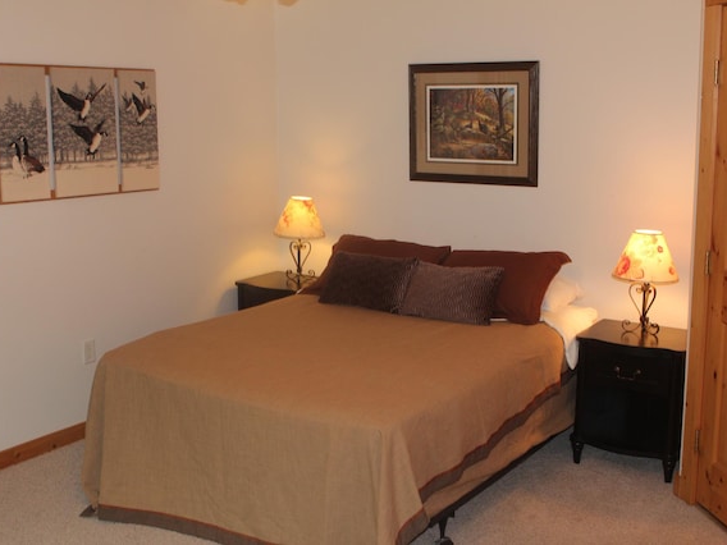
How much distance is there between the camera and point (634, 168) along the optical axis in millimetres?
4468

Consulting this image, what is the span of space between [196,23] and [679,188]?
8.89 ft

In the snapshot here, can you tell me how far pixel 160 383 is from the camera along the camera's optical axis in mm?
3641

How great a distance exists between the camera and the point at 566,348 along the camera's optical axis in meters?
4.33

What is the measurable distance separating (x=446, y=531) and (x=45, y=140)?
2571 millimetres

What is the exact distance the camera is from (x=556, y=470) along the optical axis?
424 centimetres

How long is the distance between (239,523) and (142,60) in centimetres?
255

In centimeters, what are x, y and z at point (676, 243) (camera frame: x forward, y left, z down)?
(440, -150, -14)

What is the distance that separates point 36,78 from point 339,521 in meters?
2.52

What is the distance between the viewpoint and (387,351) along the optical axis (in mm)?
3906

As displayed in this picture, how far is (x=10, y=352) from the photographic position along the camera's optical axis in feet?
14.1

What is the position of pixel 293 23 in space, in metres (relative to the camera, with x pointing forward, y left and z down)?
(5.53, 0.42, -1.51)

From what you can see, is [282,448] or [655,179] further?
[655,179]

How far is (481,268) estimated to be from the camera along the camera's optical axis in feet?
14.8

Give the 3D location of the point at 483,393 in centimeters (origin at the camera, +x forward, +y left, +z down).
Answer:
(365, -48, 48)

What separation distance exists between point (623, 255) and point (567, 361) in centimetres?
57

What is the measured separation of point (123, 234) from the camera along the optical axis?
15.7 ft

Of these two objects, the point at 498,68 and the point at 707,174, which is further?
the point at 498,68

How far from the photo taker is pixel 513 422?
153 inches

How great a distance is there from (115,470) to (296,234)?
6.39 ft

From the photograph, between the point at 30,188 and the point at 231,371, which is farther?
the point at 30,188
